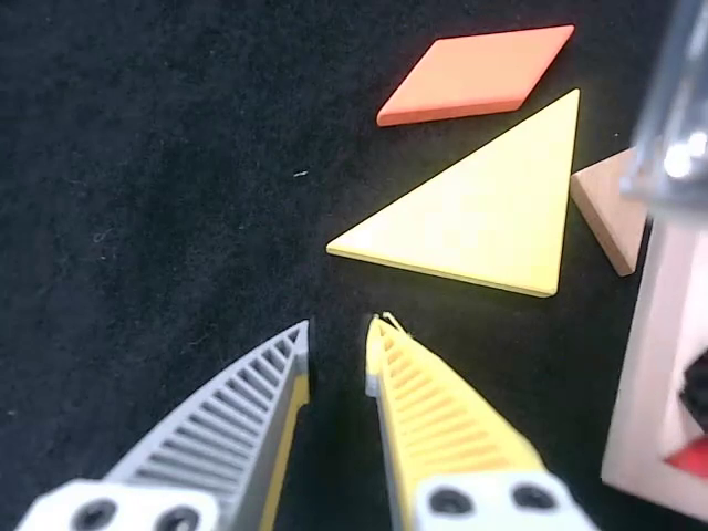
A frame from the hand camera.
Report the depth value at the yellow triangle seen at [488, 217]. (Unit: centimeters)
14.6
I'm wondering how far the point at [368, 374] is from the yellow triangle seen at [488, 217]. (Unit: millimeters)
60
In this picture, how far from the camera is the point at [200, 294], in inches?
5.6
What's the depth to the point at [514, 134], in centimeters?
15.3
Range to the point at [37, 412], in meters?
0.132
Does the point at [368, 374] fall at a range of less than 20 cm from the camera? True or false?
true
